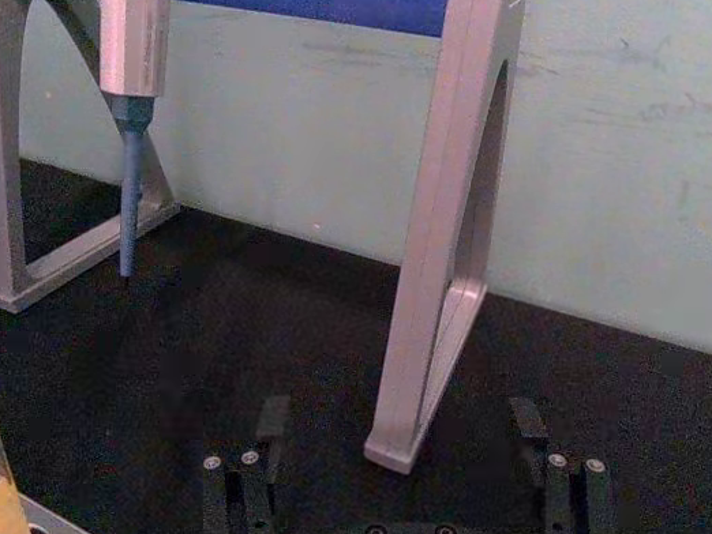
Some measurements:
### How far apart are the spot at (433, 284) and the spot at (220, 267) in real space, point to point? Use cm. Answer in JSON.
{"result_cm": 22.8}

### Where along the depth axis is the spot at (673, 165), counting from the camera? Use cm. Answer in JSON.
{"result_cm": 31.3}

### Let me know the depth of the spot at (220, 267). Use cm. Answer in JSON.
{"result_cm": 42.0}

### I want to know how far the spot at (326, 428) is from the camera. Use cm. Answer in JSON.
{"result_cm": 30.3}

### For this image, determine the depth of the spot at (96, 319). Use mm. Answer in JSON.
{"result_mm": 366}

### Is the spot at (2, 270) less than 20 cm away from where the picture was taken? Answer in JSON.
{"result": false}

